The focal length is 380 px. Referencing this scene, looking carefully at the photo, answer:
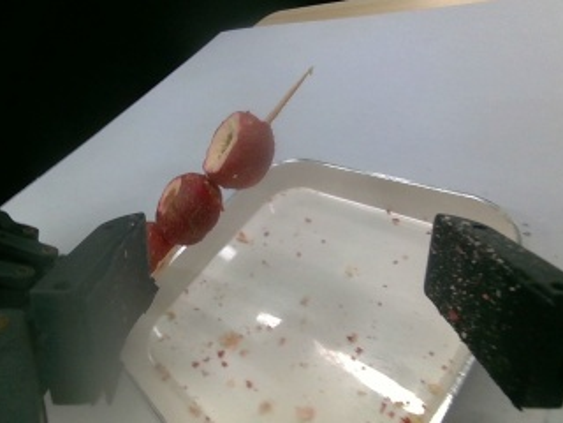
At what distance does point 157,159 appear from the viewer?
35.2 centimetres

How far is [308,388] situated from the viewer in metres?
0.152

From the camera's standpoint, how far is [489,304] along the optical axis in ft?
0.252

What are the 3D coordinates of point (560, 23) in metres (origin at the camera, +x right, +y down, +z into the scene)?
(0.181, -0.123, 0.263)

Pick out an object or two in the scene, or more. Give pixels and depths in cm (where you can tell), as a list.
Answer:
- wooden skewer [289,94]
- metal tray [398,200]: 19.5 cm
- white worktop [451,97]: 25.2 cm

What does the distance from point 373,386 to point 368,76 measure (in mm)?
242

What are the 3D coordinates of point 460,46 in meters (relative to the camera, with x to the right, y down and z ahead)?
(0.131, -0.121, 0.290)

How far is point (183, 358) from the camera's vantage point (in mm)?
183

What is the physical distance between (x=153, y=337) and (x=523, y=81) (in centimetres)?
25.9

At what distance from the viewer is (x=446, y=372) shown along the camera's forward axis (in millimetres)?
139

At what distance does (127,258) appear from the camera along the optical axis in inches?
3.06

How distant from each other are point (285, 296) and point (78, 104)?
0.796m

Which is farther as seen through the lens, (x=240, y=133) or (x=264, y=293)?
(x=264, y=293)

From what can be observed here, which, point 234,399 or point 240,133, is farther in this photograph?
point 234,399

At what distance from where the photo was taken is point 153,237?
145mm

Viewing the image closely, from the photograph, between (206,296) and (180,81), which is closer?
(206,296)

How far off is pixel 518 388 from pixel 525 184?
14.4cm

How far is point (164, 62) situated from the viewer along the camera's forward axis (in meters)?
0.824
